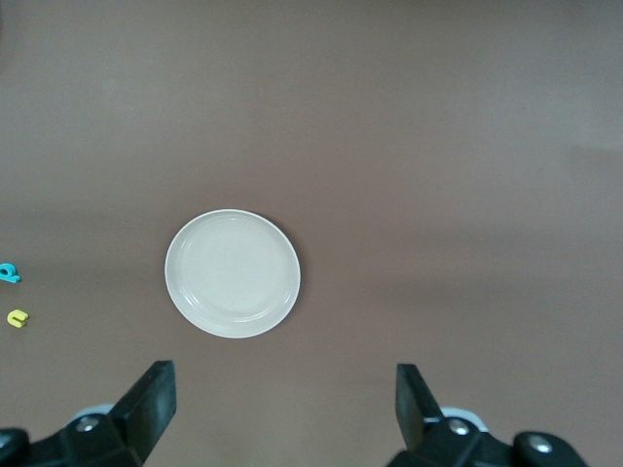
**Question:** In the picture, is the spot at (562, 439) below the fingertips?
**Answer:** yes

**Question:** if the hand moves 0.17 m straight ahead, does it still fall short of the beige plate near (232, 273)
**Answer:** yes

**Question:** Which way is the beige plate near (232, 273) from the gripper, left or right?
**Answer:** left

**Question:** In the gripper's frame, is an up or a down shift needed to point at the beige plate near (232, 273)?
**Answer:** down

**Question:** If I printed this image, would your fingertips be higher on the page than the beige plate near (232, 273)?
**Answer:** no

